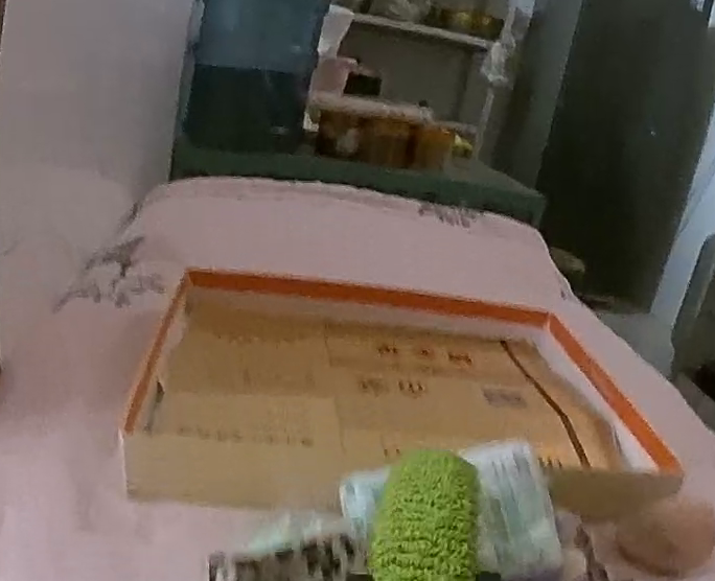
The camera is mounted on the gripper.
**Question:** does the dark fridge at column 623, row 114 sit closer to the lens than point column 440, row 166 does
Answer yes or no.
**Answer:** No.

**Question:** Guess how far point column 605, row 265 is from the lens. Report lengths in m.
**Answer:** Around 2.545 m.

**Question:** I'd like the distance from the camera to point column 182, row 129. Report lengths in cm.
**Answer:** It's 132.1 cm away.

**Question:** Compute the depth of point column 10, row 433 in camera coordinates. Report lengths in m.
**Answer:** Point column 10, row 433 sits about 0.307 m away.

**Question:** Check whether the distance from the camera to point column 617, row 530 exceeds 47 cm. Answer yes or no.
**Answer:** No.

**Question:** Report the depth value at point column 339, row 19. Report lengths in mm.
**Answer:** That's 1640 mm.

